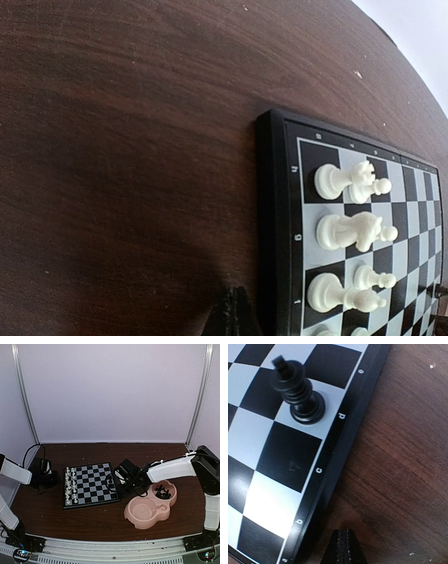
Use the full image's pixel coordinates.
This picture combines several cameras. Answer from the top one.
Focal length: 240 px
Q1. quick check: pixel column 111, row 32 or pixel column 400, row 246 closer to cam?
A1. pixel column 111, row 32

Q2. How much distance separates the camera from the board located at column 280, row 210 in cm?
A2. ~10.2 cm

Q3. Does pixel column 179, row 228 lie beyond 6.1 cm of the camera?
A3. yes

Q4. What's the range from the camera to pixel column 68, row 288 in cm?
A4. ~7.1 cm

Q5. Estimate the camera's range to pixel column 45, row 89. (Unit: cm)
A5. ~7.8 cm

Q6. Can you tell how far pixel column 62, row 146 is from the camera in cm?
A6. ~8.0 cm

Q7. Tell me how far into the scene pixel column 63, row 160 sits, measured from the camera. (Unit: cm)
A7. ~7.9 cm

